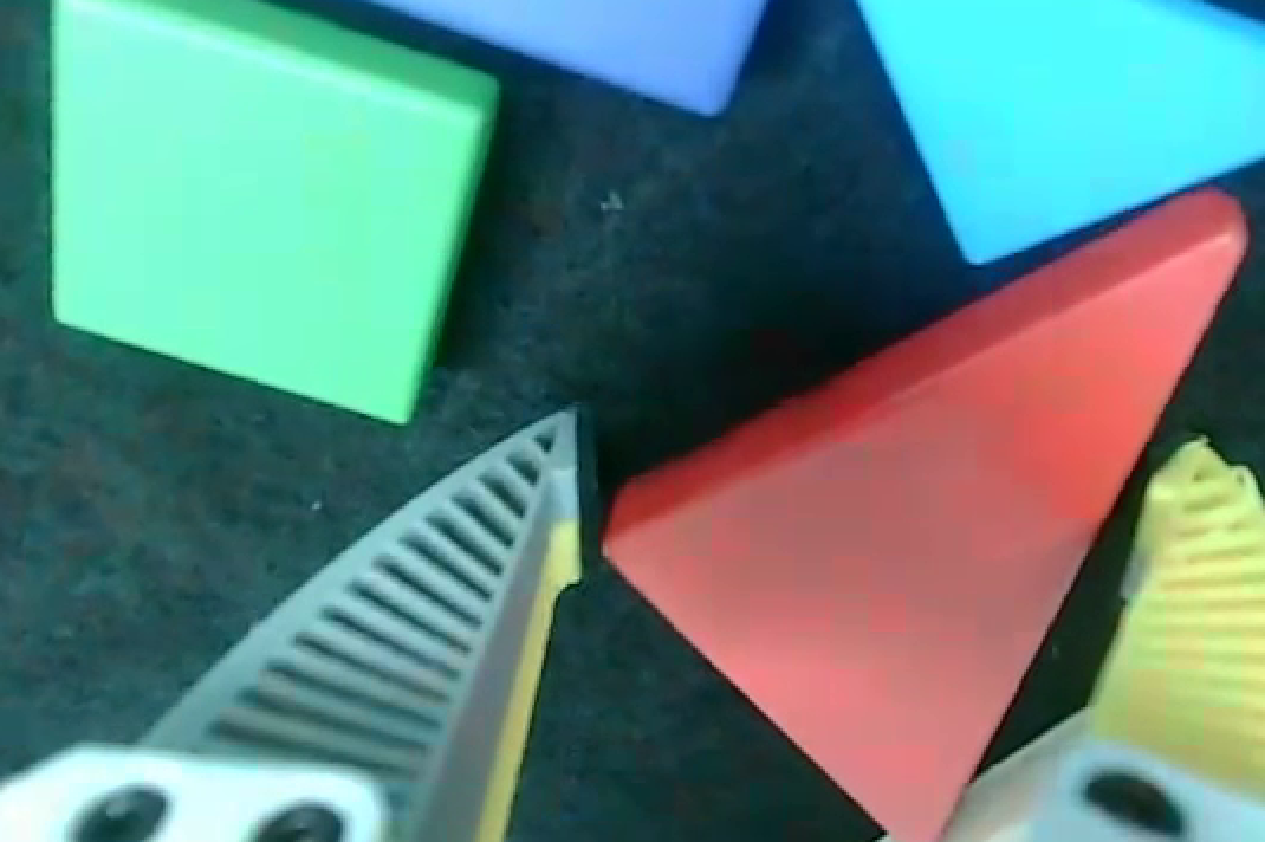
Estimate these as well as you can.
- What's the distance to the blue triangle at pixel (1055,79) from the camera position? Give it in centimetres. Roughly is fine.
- Approx. 8 cm.
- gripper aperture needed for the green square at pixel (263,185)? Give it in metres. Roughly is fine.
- Approx. 0.03 m.
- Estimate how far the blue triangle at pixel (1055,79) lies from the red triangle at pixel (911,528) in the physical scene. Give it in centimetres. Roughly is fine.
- Approx. 5 cm.
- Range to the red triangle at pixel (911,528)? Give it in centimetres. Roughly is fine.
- Approx. 11 cm.
